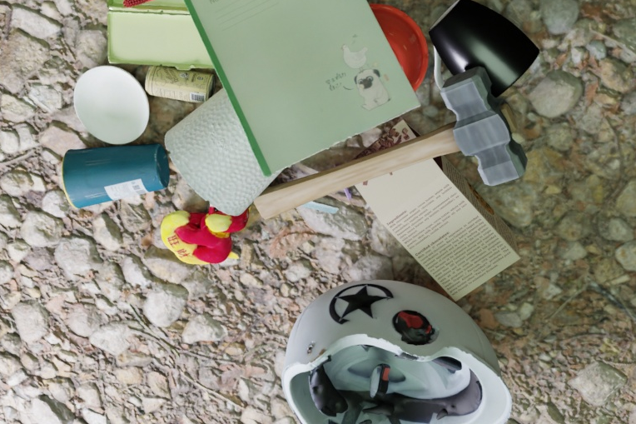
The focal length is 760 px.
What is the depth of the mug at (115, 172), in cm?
97.7
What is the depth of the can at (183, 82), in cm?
93.9
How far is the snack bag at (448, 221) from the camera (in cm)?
91.5
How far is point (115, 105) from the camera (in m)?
0.954
